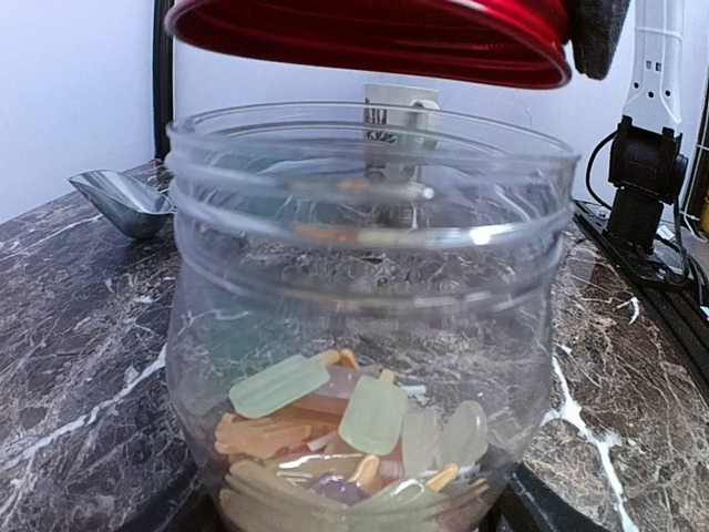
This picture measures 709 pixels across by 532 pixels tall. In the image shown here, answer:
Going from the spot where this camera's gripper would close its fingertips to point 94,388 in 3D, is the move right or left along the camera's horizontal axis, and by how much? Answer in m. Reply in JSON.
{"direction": "left", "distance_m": 0.129}

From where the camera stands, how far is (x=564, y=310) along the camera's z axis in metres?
0.25

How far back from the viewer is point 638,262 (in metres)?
0.31

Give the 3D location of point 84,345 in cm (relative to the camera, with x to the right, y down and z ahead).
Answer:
(-15.3, 4.5, 18.4)

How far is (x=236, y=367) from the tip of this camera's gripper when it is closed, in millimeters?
54

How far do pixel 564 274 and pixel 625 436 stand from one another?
186 millimetres

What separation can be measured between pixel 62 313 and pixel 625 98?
75.8cm

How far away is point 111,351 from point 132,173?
18.40 inches

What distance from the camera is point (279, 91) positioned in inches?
23.76

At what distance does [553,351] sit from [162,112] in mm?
743

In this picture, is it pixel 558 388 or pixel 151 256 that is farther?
pixel 151 256

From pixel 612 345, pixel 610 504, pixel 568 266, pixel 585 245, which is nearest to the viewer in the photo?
pixel 610 504

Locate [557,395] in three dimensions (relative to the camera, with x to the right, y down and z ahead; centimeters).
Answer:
(11.3, 6.8, 17.3)

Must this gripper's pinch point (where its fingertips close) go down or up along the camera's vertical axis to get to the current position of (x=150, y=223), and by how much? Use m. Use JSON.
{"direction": "up", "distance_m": 0.092}

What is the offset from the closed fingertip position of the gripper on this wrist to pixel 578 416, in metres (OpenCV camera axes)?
(0.117, 0.022, 0.067)

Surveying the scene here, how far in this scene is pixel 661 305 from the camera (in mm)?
257

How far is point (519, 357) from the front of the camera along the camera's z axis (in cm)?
13.9

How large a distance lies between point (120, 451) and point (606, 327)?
305 millimetres

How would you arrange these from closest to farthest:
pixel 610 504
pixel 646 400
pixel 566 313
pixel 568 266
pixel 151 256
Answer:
pixel 610 504
pixel 646 400
pixel 566 313
pixel 151 256
pixel 568 266

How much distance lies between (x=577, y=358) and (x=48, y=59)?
0.69 m

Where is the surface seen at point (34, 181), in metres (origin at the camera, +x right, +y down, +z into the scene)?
(-0.446, -0.124, 0.410)

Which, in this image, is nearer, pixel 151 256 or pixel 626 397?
pixel 626 397

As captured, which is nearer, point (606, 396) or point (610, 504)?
point (610, 504)

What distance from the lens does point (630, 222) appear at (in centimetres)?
33.9

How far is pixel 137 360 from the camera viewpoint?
18.0 cm

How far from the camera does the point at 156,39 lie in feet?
1.90

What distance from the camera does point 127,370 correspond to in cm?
17.2
